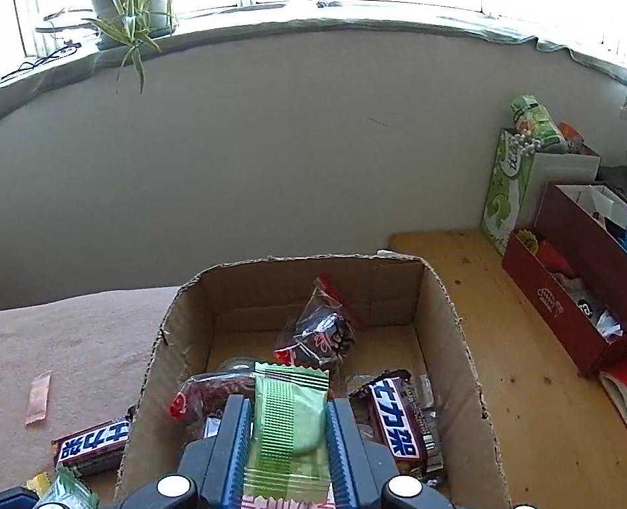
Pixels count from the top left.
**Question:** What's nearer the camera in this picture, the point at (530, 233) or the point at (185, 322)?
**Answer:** point at (185, 322)

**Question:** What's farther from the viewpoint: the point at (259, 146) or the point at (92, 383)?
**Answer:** point at (259, 146)

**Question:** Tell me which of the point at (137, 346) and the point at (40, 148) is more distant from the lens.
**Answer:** point at (40, 148)

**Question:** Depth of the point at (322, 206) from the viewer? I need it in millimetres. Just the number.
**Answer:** 786

